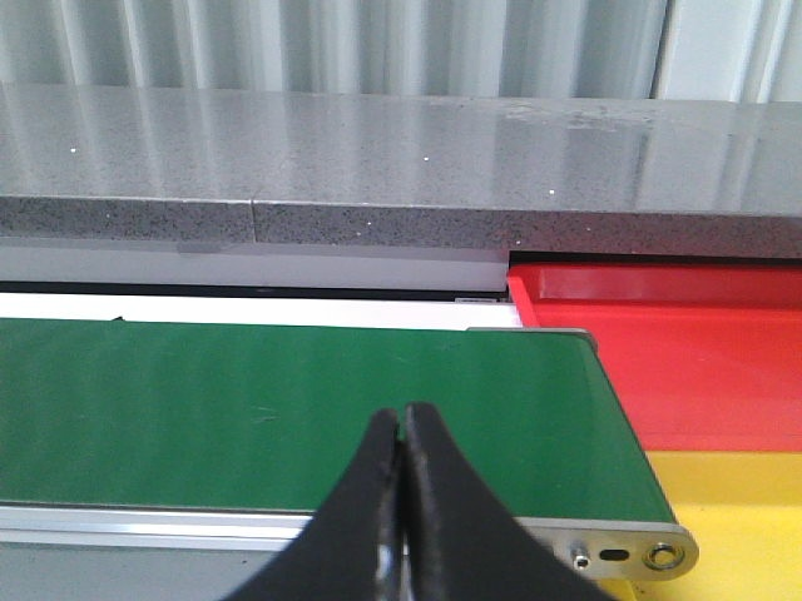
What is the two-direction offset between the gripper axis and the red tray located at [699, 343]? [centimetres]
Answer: 23.7 cm to the right; 14.2 cm down
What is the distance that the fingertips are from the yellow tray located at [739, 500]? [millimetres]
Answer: ~295 mm
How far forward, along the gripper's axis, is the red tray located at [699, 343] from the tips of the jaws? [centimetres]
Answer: ~33.9 cm
